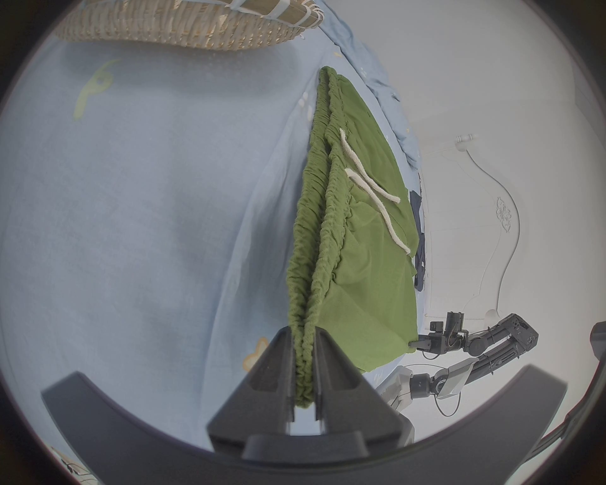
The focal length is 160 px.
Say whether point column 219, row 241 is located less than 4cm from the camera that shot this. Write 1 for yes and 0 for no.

0

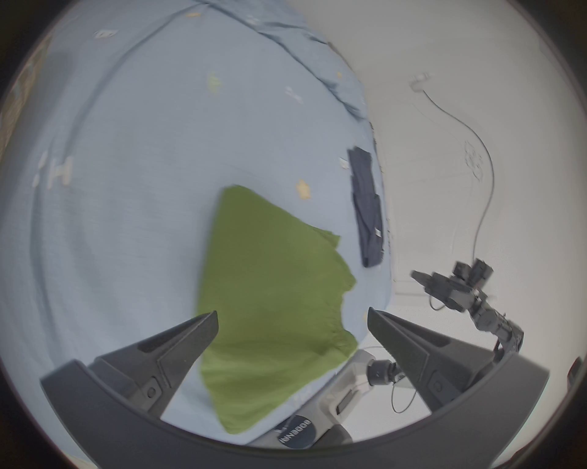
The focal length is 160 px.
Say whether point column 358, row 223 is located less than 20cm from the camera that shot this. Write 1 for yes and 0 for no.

0

